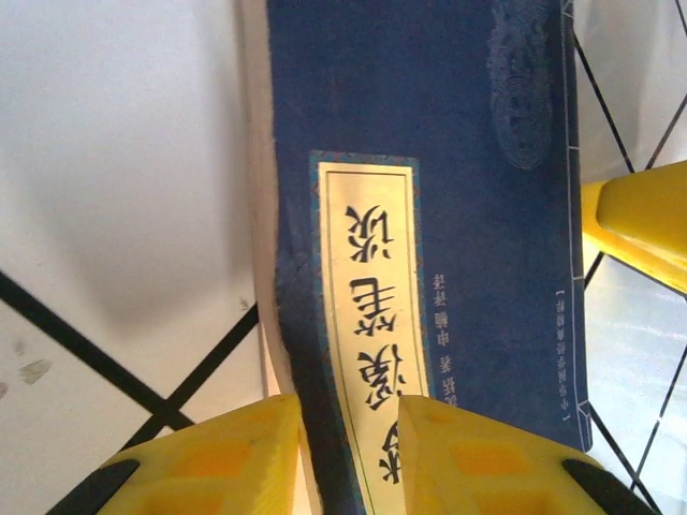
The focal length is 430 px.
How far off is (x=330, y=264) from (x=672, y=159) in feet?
0.729

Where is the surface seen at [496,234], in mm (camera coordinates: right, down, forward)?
(50, -8, 136)

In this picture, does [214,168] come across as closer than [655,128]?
Yes

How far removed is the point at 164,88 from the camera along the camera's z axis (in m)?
0.092

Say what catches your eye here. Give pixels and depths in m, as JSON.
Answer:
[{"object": "navy book", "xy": [451, 161], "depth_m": 0.124}, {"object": "pale yellow label", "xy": [376, 323], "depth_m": 0.109}]

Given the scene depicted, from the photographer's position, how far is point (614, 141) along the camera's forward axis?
0.627ft

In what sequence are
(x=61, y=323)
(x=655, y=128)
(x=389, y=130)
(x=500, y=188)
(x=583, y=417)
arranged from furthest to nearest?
1. (x=655, y=128)
2. (x=583, y=417)
3. (x=500, y=188)
4. (x=389, y=130)
5. (x=61, y=323)

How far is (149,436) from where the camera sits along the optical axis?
0.091 metres

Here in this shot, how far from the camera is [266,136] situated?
0.100 metres

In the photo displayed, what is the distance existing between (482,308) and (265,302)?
69 millimetres

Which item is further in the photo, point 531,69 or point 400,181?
point 531,69

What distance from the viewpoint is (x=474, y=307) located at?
130 mm

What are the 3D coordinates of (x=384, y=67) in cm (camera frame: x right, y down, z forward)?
(1.2, -5.1, 11.2)

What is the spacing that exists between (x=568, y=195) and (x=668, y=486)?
0.181 metres

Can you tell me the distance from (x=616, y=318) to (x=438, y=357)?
0.123 meters

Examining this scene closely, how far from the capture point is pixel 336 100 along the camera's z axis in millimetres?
104

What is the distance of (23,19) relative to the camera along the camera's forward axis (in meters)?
0.079

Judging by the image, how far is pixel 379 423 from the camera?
110 millimetres
